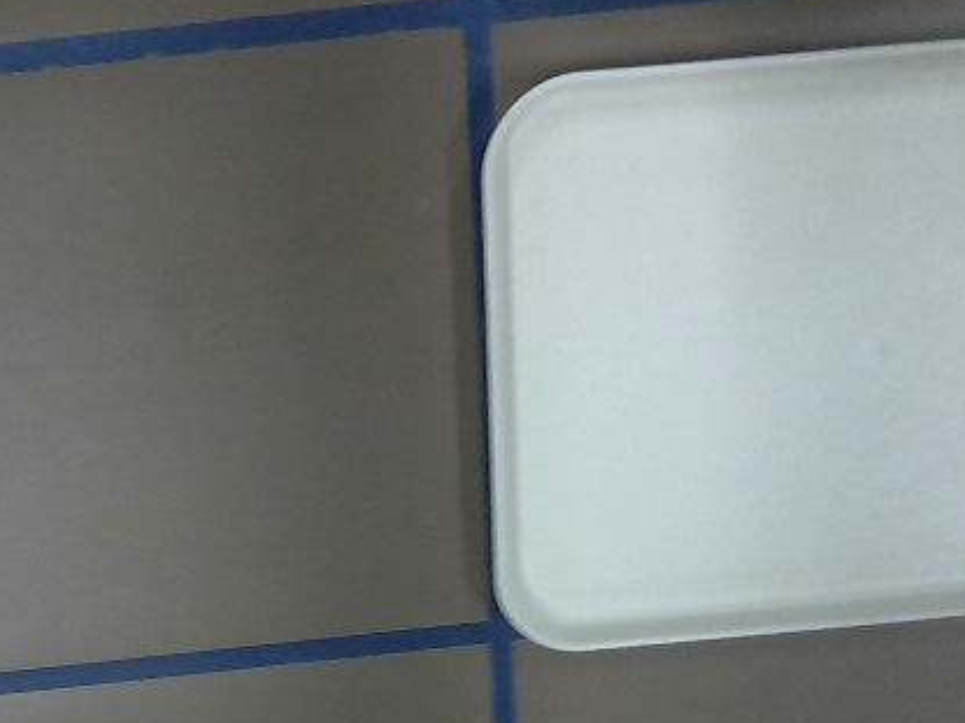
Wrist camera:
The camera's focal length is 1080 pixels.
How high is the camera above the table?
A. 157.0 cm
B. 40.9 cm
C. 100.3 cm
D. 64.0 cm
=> B
